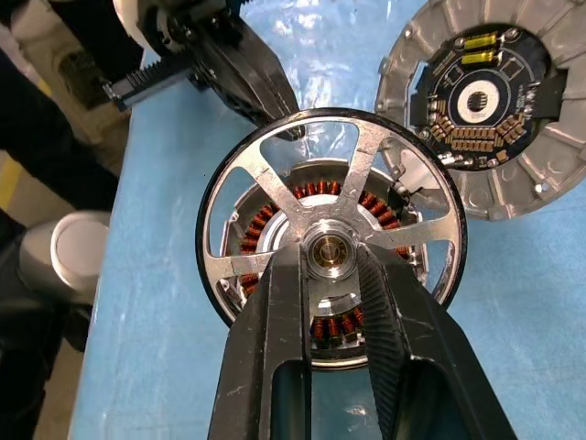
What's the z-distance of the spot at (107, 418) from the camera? 170mm
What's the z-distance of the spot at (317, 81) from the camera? 260mm
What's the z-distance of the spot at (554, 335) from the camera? 159mm
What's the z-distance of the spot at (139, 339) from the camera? 186mm
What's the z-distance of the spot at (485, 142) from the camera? 140mm
